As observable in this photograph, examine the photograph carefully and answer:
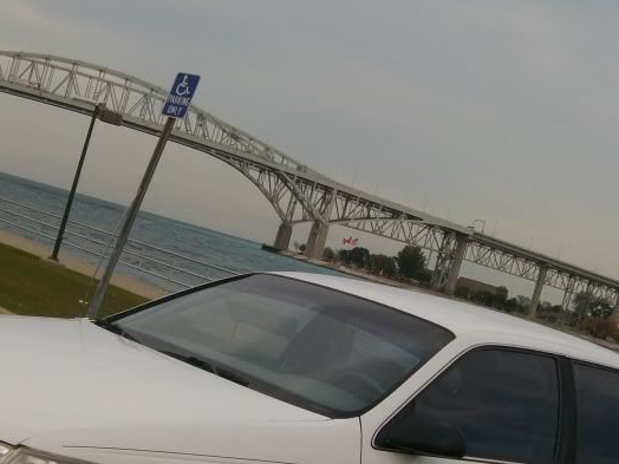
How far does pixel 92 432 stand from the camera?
3.64 meters

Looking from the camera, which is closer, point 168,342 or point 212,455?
point 212,455

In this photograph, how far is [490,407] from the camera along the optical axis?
483 centimetres

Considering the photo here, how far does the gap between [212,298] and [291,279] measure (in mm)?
370

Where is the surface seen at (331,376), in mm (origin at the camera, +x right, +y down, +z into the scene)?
(83, 551, 4610)

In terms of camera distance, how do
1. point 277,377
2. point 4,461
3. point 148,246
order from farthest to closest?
point 148,246 > point 277,377 > point 4,461

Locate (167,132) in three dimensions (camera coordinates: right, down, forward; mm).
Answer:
(-1329, -923, 11330)

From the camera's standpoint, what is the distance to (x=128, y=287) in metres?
28.1

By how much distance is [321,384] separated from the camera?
4541 millimetres

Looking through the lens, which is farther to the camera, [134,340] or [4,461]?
[134,340]

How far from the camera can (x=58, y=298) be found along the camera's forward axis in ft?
59.9

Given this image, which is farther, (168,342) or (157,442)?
(168,342)

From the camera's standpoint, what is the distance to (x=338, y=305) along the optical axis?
5.12m

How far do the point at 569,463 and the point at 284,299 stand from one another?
4.55ft

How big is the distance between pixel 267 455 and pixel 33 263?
867 inches

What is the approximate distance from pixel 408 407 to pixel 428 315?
2.14ft

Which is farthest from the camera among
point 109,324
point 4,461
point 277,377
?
point 109,324

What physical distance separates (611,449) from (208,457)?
2.20 m

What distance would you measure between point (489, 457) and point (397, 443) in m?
0.59

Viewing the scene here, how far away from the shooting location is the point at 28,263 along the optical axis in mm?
24576

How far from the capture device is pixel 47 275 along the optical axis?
22.8 meters

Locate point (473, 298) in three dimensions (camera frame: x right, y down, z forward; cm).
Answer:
(496, 202, 3684)

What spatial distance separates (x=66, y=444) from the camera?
3.57 meters
